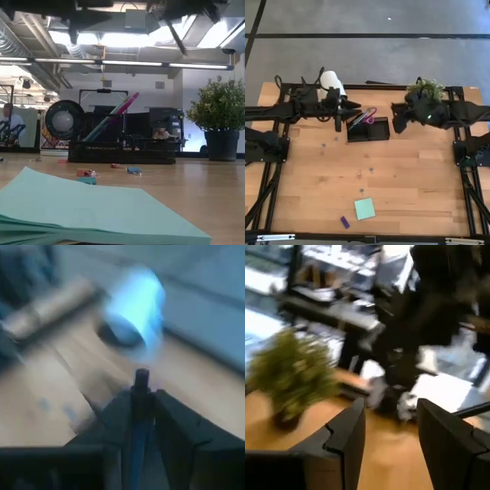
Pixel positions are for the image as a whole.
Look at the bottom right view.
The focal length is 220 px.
Q: How far away along the pointing direction is the small potted plant at pixel x=291, y=377 from the gripper fingertips, in meters?
A: approximately 0.267 m
Q: Does reaching the small potted plant at pixel x=291, y=377 mean moving the hand left or right?
A: left
